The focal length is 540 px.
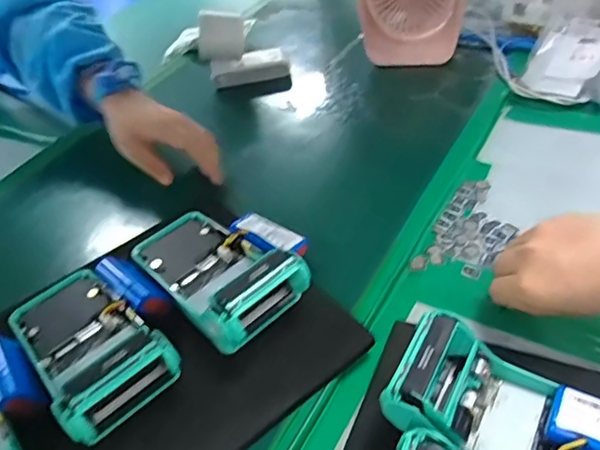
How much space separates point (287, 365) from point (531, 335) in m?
0.191

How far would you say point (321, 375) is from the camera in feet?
1.315

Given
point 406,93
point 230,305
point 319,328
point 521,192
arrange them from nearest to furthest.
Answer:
1. point 230,305
2. point 319,328
3. point 521,192
4. point 406,93

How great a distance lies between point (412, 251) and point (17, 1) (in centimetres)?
53.9

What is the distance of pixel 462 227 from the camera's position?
506 mm

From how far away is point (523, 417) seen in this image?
13.81 inches

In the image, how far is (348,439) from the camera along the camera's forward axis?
0.365 meters

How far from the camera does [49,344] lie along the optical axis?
431 millimetres

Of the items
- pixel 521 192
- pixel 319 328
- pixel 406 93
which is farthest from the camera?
pixel 406 93

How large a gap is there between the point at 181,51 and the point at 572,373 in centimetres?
71.2

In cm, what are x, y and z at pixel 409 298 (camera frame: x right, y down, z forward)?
(9.4, 6.3, 45.9)

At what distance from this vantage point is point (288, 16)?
92.7 centimetres

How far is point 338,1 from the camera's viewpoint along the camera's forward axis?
3.603 feet

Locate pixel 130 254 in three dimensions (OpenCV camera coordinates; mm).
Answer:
(-151, 26, 486)

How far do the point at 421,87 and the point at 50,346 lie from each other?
1.688ft

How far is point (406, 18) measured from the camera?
71.6 cm

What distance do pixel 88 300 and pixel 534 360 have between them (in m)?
0.357

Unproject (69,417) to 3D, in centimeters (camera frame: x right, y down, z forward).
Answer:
(-13.7, 11.5, 32.6)

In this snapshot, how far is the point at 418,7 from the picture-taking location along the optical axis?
70.2cm

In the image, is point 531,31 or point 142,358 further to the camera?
point 531,31

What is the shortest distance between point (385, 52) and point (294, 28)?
0.268 meters

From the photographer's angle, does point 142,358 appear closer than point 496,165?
Yes

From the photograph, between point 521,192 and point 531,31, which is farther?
point 531,31
